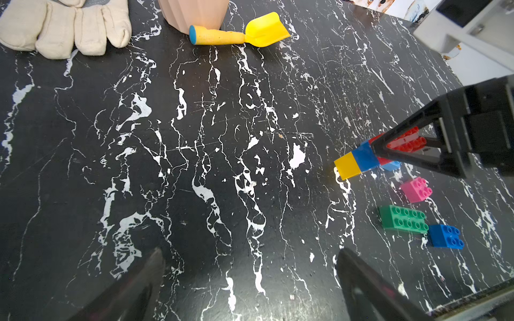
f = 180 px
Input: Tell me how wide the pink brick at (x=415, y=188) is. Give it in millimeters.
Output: Somewhere near 40 millimeters.
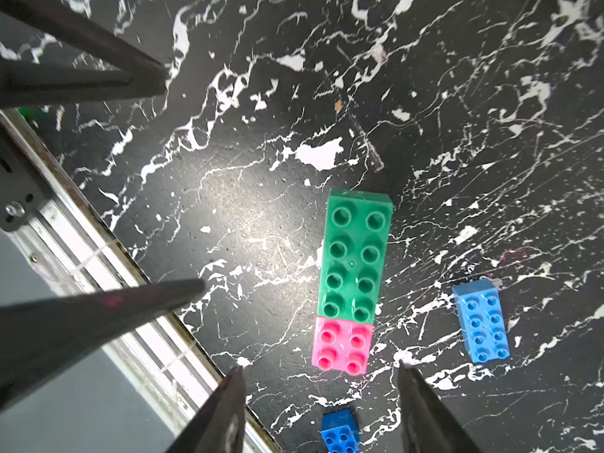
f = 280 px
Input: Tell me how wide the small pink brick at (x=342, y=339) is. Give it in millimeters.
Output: Somewhere near 31 millimeters.
